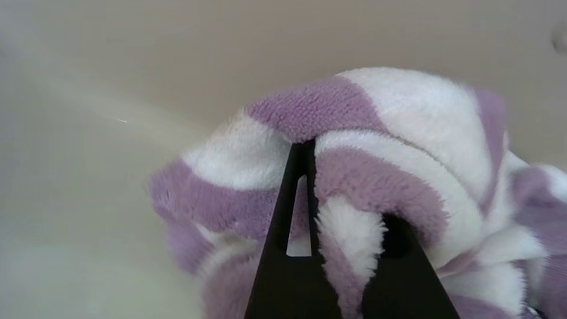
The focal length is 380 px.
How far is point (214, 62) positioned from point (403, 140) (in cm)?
11.6

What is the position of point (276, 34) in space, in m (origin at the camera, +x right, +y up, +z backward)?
(-0.003, 0.060, -0.182)

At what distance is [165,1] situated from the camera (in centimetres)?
17.4

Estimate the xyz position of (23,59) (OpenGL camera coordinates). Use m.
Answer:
(-0.130, 0.050, -0.192)

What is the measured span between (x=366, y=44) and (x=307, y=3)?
0.114 ft

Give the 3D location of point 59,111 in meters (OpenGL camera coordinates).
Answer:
(-0.121, 0.026, -0.207)

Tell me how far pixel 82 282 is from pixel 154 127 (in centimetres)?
9.2

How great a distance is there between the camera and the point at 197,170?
0.447 feet

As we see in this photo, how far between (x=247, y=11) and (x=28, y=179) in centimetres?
13.5

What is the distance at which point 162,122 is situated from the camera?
0.227 meters

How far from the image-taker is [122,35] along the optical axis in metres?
0.188

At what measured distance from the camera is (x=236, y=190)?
0.135 m

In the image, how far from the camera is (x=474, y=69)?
0.184 metres

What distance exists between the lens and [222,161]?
0.134 meters

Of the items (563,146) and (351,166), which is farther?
(563,146)

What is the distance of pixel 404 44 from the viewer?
0.179 m

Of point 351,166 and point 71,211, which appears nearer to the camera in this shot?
point 351,166

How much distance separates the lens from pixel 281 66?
0.194 meters

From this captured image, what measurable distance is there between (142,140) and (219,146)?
11.2 cm

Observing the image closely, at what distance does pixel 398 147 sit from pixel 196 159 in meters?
0.069

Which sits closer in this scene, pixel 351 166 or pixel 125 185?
pixel 351 166
